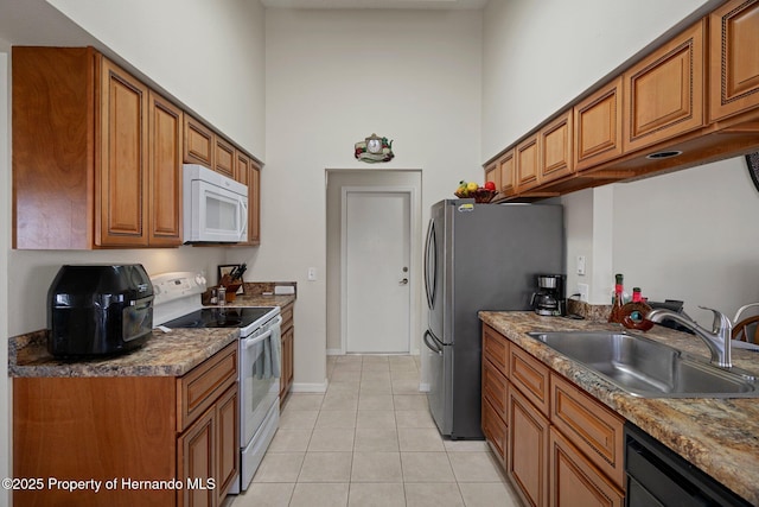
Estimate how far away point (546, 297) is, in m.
2.367
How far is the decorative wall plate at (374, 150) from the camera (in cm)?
340.4
